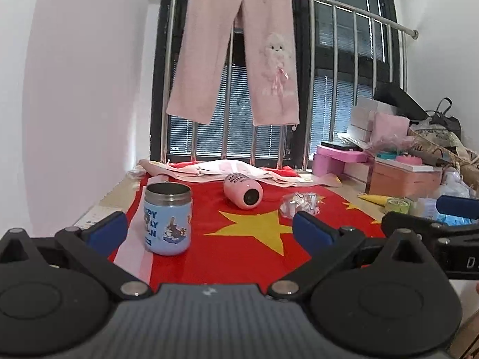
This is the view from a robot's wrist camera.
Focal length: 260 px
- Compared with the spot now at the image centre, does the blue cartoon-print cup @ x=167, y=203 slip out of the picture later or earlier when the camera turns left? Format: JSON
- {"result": "later"}
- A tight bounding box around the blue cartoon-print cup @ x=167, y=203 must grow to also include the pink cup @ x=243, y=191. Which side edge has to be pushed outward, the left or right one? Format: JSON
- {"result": "right"}
